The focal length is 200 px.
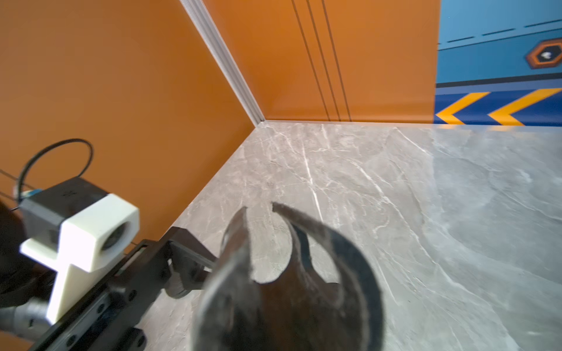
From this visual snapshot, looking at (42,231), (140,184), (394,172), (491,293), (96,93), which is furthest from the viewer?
(140,184)

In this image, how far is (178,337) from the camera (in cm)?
39.3

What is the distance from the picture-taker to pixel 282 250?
1.358 ft

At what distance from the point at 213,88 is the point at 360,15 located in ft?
1.68

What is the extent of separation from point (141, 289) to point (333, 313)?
0.564ft

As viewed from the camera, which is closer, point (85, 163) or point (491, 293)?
point (491, 293)

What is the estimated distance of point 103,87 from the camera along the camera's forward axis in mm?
494

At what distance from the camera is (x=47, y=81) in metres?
0.42

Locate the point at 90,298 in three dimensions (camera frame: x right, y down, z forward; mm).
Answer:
(-138, 83, 139)

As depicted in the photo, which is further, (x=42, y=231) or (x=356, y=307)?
(x=356, y=307)

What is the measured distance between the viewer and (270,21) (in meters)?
0.52

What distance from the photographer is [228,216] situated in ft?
1.81

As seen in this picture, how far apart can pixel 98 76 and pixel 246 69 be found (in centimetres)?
42.4

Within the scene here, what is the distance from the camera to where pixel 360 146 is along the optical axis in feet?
1.65

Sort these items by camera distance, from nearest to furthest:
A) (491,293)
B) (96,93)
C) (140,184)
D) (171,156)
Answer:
(491,293) < (96,93) < (140,184) < (171,156)

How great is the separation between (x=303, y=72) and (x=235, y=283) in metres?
0.54

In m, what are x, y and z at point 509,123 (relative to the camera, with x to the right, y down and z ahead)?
(0.447, -0.096, 0.399)

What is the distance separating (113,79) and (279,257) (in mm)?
599

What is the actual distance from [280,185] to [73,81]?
1.825ft

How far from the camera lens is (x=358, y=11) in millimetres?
398

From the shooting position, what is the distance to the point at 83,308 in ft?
0.45

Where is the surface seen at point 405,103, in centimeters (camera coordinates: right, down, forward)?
(29.9, -16.3, 48.2)
